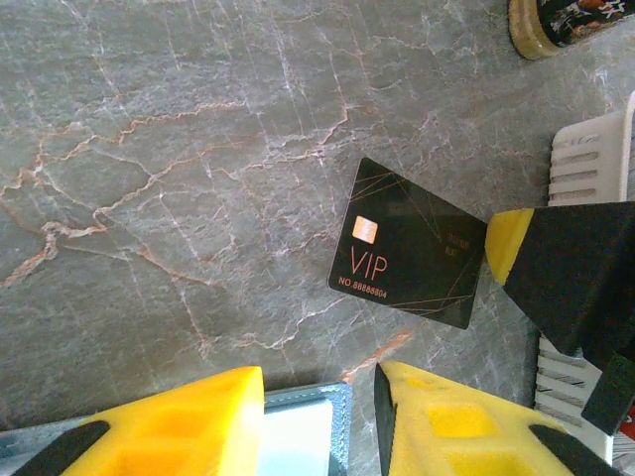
- As seen in the photo, which lies farther from the camera: the white tray near (594, 160) or the black VIP credit card near (411, 244)? Answer in a sentence.
- When the white tray near (594, 160) and the black VIP credit card near (411, 244) are compared by camera distance, the farther is the white tray.
- 0.02 metres wide hole, the black VIP credit card near (411, 244) pass or not
- No.
- If I drew a straight line from the white tray near (594, 160) to the black VIP credit card near (411, 244), how long would it be? Answer in a sentence.
- The white tray near (594, 160) and the black VIP credit card near (411, 244) are 0.114 metres apart.
